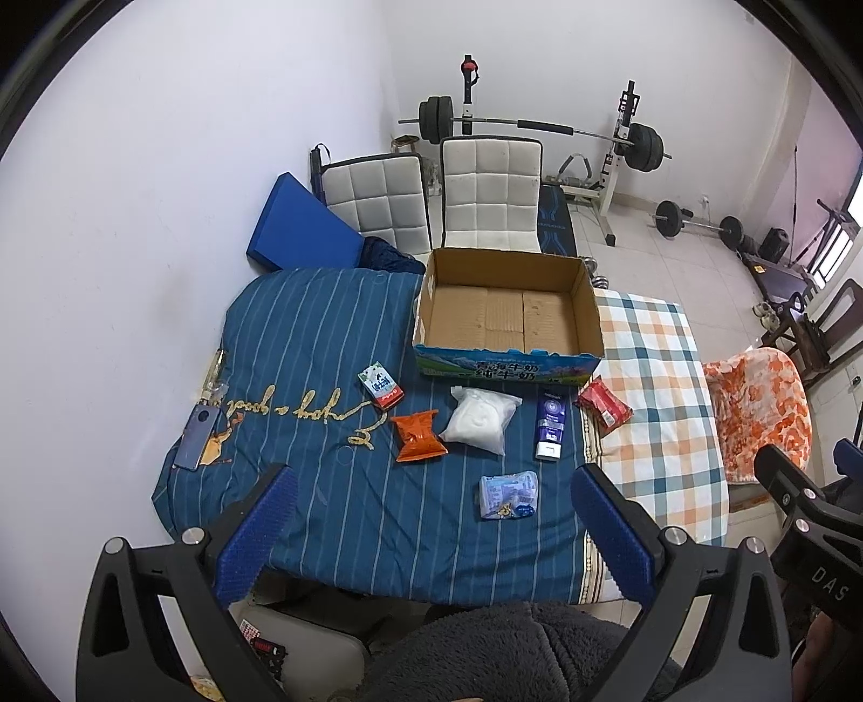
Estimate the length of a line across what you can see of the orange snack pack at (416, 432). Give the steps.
Physical size ≈ 8.7 cm
Edges: (413, 414), (422, 459)
Size in pixels = √((422 - 413)² + (459 - 414)²) = 46 px
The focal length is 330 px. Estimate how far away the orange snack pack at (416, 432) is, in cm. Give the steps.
Distance = focal length × physical size / size in pixels = 330 × 8.7 / 46 = 62.4 cm
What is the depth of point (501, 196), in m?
1.262
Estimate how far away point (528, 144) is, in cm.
106.0
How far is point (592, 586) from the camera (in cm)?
44.8
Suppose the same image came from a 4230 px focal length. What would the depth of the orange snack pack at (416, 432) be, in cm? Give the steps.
Distance = focal length × physical size / size in pixels = 4230 × 8.7 / 46 = 800.0 cm
